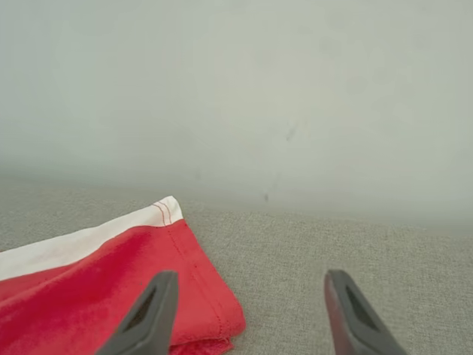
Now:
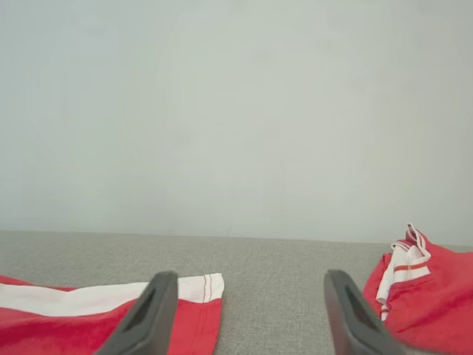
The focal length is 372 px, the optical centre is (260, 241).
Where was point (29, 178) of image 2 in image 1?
[12, 94]
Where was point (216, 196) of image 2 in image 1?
[271, 136]
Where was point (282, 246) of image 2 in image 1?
[380, 264]
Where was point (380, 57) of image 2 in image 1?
out of view
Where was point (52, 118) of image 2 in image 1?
[25, 5]
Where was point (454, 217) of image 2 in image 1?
out of view
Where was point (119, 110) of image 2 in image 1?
out of view
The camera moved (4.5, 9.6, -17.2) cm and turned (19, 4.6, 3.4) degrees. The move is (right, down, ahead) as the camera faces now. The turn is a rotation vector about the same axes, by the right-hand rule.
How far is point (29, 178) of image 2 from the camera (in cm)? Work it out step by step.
Match in image 1: (12, 94)
Lens distortion: too large to triangulate
Depth ≈ 62.5 cm
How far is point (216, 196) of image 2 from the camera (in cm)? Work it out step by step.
Match in image 1: (271, 136)
Lens distortion: small
Corrected for the turn = (271, 136) rotated by (-19, -4.6, -3.4) degrees = (239, 262)
Disparity in y = 262 - 196 = 66 px
Pixels from centre = 262 - 241 = 21 px
Depth = (focal length * move down - pixels from centre * move ahead) / disparity = (372 * 9.6 - 21 * (-17.2)) / 66 = (3571.2 - (-361.2)) / 66 = 3932.4 / 66 = 59.6 cm
